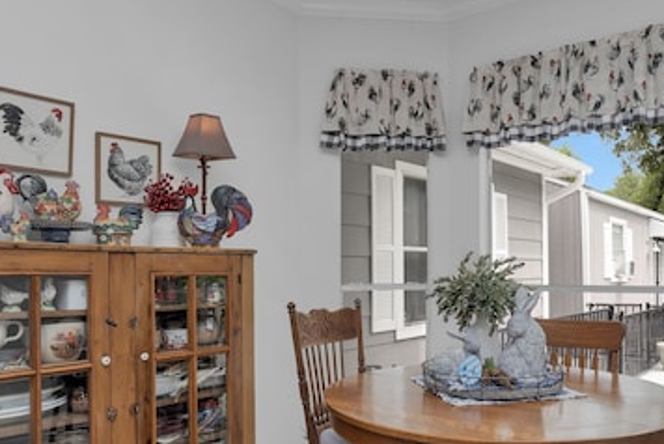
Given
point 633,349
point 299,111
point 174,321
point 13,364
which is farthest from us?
point 299,111

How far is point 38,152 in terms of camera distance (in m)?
2.78

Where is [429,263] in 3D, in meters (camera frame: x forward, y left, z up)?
(3.98, -0.65, -0.28)

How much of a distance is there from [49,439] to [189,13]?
7.35 ft

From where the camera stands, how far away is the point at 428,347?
3954 mm

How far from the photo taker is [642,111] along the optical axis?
122 inches

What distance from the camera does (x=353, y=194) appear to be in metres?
4.10

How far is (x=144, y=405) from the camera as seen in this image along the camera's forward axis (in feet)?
8.26

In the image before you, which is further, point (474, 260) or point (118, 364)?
point (474, 260)

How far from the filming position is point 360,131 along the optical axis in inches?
154

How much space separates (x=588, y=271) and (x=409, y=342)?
127cm

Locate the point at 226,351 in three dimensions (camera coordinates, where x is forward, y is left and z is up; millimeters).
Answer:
(2833, 471, -596)

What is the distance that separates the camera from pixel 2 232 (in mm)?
2569

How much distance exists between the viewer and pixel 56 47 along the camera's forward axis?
290 centimetres

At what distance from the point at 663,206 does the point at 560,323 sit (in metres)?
1.18

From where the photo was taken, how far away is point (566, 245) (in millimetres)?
3657

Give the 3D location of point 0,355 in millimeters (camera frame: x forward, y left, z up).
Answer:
(2219, 1130, -467)

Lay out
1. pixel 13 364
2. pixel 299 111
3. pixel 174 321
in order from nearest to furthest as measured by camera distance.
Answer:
pixel 13 364
pixel 174 321
pixel 299 111

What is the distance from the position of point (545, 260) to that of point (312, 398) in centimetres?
186

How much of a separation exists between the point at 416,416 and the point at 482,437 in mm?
259

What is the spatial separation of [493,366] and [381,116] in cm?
225

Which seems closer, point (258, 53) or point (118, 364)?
point (118, 364)

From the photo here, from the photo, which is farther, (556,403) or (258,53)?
(258,53)
